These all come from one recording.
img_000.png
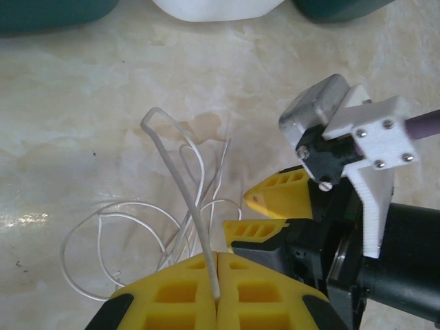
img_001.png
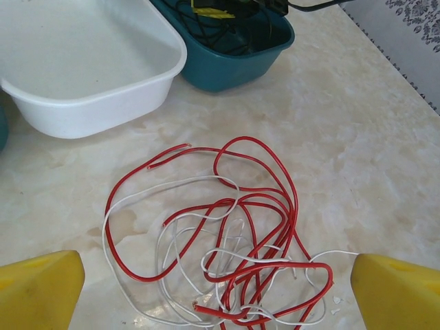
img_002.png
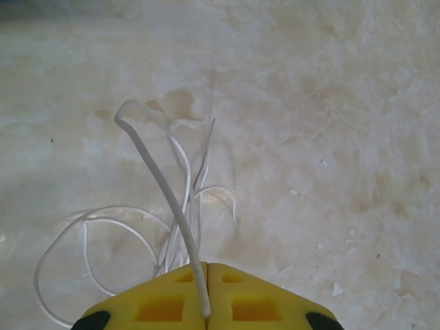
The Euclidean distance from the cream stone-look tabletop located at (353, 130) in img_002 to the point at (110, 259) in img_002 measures 27 centimeters.
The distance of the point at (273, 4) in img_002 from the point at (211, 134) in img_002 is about 16 centimeters.
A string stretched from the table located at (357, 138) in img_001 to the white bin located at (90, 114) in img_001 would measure 35 centimeters.
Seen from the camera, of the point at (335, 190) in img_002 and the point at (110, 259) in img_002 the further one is the point at (335, 190) in img_002.
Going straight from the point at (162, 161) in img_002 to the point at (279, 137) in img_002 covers 11 centimeters.
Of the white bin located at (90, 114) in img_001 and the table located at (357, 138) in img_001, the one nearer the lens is the white bin.
